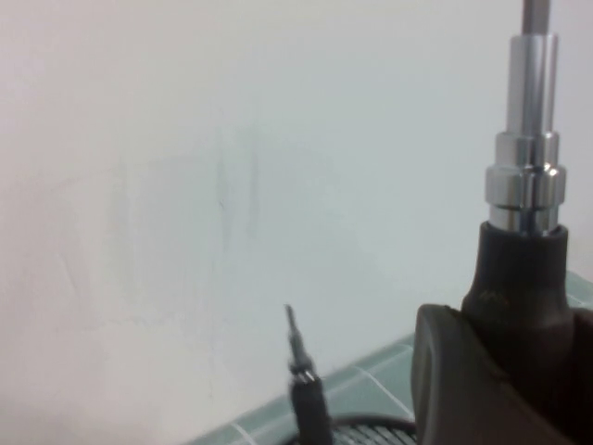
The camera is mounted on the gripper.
- camera range to the point at (276, 203): 281 millimeters.
- nearest pick (the point at (341, 298), the point at (177, 298)): The point at (177, 298).
- nearer the camera, the point at (159, 227) or the point at (552, 158): The point at (552, 158).
- lens-to-point at (32, 362) distance: 231 millimeters.
- viewer distance to the point at (33, 394): 237 millimeters.
